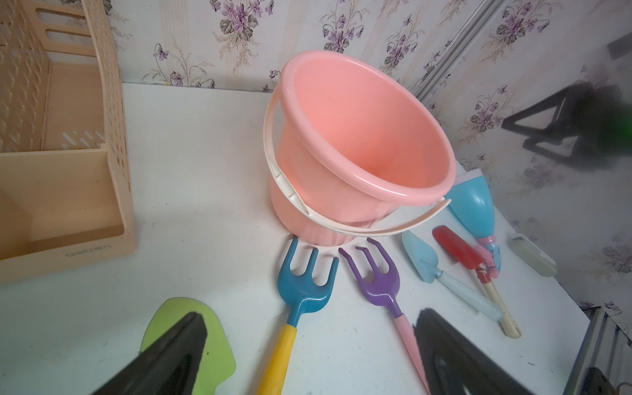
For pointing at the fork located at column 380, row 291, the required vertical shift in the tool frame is down.
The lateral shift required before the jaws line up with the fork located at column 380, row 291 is 9.9 cm to the right.
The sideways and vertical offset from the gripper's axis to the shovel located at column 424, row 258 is 20.4 cm to the right and 18.8 cm down.
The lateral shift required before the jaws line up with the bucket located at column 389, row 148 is 11.9 cm to the right.
